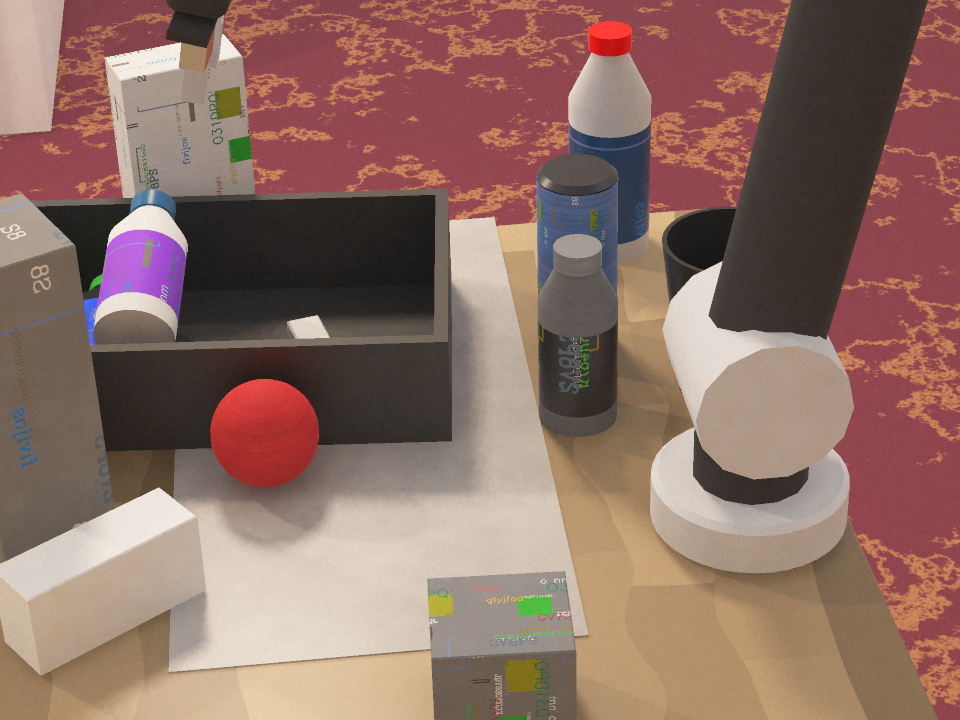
Prompt: How far from the camera would you say the ball seen at <264, 433> is? Give it in m.
Response: Approximately 1.29 meters.

Prompt: What distance is the bottle seen at <577, 341> from the camera at? Give it in m.
Response: Approximately 1.33 meters.

Prompt: Depth comparison between the spot at <542, 1> and the spot at <506, 646>: which is farther?
Response: The spot at <542, 1>.

